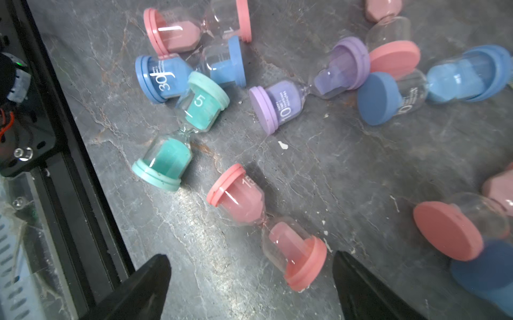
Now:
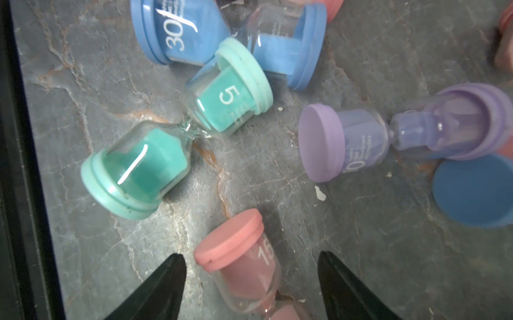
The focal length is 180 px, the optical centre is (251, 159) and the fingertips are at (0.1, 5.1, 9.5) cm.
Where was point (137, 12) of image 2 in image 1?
[141, 78]
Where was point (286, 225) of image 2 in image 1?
[267, 173]
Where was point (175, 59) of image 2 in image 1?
[167, 96]
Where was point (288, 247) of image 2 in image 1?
[273, 187]
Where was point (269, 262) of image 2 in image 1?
[251, 186]
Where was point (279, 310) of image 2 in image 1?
[276, 224]
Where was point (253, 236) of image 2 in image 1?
[236, 172]
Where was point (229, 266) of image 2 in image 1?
[226, 195]
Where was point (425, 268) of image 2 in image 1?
[376, 168]
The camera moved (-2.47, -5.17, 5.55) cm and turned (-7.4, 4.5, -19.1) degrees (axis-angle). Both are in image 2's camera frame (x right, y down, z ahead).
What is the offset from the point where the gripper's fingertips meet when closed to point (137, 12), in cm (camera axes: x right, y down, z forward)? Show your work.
Same point in image 1: (141, 78)
Lens distortion: small, but non-square pixels can throw off triangulation
Estimated depth: about 8.9 cm
Right of the camera: about -5.7 cm
Down from the camera: about -6.8 cm
From the fingertips = (right, down, depth) - fingertips = (-5.7, -6.8, 8.9) - (0.1, 5.1, 9.5) = (-5.8, -11.9, -0.6) cm
Between the fingers? no
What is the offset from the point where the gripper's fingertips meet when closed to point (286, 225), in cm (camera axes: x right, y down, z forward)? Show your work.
Same point in image 1: (267, 173)
Lens distortion: small
Without the rotation = (267, 173) rotated by (7.4, -4.5, 19.1) degrees = (251, 152)
Parallax in y = 152 - 225 = -73 px
Pixels from centre = 152 - 159 = -7 px
Depth = (focal length * move down - pixels from centre * move ahead) / parallax = (180 * (-5.17) - (-7) * 5.55) / (-73) = (-930.6 - (-38.85)) / (-73) = -891.75 / (-73) = 12.2 cm
Right of the camera: about 2.4 cm
Down from the camera: about 4.2 cm
From the fingertips = (right, down, depth) - fingertips = (2.4, 4.2, 12.2) - (0.1, 5.1, 9.5) = (2.3, -0.9, 2.7) cm
Between the fingers? no
